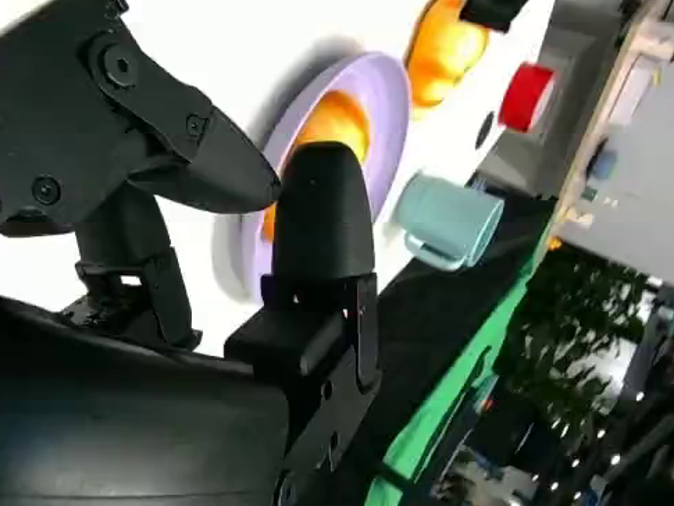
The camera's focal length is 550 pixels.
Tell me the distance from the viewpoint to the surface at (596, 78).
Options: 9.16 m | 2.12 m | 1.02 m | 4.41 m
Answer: 2.12 m
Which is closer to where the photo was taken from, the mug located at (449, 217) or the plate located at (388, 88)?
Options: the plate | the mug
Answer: the plate
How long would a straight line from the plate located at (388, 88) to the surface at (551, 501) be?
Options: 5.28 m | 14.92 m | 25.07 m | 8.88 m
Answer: 5.28 m
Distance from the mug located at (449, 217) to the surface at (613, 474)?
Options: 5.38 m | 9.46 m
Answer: 5.38 m
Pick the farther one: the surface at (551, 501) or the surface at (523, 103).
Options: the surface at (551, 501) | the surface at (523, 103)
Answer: the surface at (551, 501)
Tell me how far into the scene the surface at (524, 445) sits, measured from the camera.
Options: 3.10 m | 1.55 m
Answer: 3.10 m
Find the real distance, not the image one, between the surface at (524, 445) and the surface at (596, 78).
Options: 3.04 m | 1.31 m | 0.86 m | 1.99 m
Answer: 1.99 m
